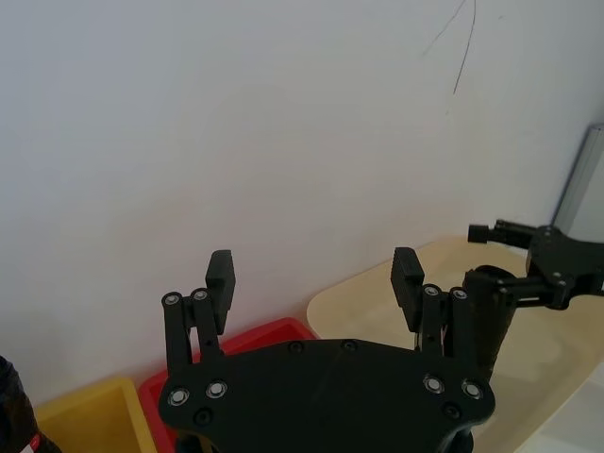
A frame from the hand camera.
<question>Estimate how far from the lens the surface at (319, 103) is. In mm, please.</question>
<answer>362 mm</answer>
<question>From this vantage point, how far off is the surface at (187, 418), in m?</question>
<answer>0.098 m</answer>
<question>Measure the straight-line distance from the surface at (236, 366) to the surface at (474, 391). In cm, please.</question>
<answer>6.9 cm</answer>
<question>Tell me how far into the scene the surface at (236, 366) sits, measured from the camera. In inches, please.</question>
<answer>4.4 in</answer>
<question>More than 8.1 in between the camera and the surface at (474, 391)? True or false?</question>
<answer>false</answer>
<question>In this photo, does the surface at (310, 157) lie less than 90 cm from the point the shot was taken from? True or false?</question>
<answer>true</answer>
